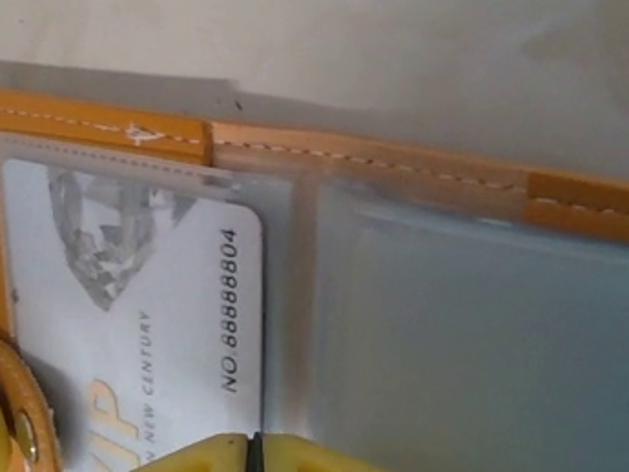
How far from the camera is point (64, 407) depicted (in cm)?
12.7

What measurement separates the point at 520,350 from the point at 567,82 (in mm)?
32

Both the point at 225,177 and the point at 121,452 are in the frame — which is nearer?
the point at 225,177

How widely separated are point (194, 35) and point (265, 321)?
1.68 inches

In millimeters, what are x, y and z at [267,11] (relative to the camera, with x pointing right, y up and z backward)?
(-6, 30, -95)

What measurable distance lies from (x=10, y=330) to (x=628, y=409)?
0.10 metres

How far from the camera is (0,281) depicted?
0.418ft

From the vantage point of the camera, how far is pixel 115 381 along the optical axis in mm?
118

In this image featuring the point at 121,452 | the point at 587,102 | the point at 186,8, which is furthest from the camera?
the point at 121,452

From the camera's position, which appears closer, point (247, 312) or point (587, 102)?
point (587, 102)

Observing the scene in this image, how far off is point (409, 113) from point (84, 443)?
0.08 m

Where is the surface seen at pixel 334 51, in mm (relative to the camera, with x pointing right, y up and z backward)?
(3, 24, -92)

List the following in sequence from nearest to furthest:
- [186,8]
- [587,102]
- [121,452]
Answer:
[587,102] → [186,8] → [121,452]

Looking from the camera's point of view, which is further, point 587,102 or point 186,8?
point 186,8

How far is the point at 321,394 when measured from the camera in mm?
104

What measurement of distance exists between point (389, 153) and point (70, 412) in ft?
0.25

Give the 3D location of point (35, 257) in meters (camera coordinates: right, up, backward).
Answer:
(-0.048, -0.004, -0.120)

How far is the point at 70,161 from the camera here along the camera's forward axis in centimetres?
11.1

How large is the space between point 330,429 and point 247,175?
1.48 inches

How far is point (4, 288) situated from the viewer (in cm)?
12.7

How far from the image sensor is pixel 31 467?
0.13 m

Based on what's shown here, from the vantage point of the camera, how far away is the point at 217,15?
99 mm

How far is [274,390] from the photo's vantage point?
0.347 feet
